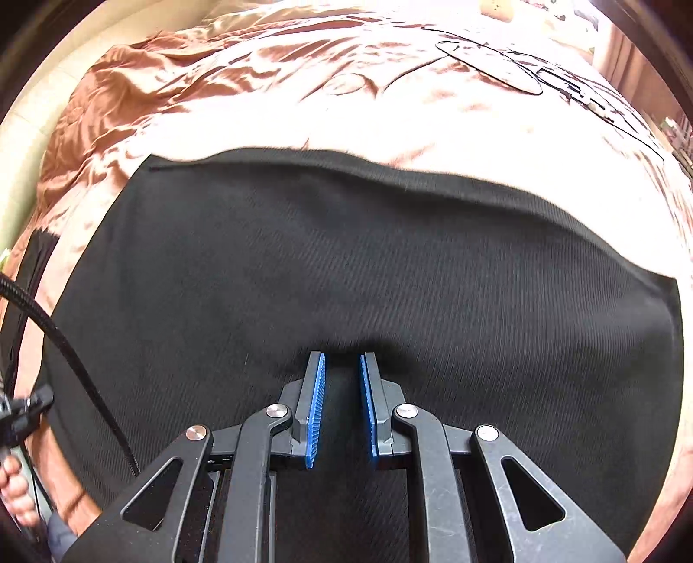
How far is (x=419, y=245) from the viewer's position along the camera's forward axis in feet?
0.418

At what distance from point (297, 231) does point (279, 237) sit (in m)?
0.010

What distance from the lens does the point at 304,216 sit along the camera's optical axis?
0.475 ft

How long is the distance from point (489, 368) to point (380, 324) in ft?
0.168

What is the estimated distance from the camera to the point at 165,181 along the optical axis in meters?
0.180

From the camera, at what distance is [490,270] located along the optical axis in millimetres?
116

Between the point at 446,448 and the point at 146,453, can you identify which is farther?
the point at 146,453

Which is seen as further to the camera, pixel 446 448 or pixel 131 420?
pixel 131 420

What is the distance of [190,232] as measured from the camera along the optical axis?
0.500 feet

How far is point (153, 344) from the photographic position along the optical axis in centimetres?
12.9

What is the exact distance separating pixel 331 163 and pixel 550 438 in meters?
0.190

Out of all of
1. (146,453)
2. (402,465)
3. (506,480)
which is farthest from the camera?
(146,453)

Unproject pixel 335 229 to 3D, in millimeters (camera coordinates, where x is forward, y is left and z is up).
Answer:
(138, 5, 33)

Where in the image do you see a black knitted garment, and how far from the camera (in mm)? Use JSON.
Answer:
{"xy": [346, 269], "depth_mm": 129}

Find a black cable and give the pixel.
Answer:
[76, 362]

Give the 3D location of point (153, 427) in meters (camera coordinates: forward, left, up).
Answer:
(0.110, 0.106, -0.074)

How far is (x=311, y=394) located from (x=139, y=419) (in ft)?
0.385

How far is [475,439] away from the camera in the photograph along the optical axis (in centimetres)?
6.2

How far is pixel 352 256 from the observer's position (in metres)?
0.131
